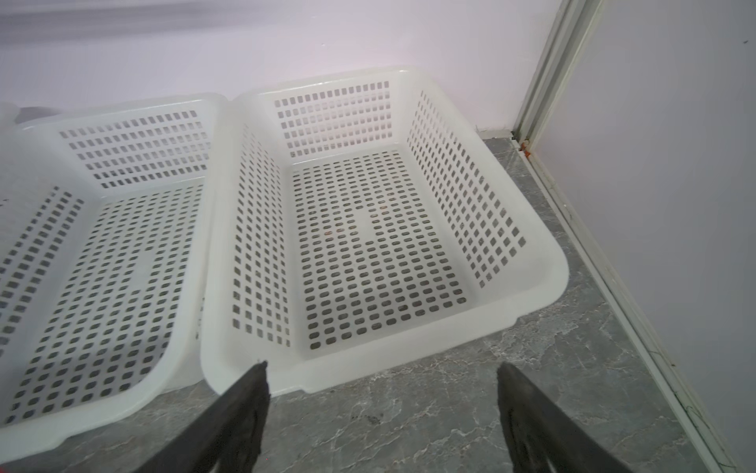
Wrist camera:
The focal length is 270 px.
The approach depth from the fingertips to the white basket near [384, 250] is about 21.2 centimeters.
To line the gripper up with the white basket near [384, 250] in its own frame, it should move 0.7 centimeters right and 8.0 centimeters down.
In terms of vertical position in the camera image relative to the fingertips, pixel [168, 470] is further down.
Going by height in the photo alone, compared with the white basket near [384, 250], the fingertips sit lower.
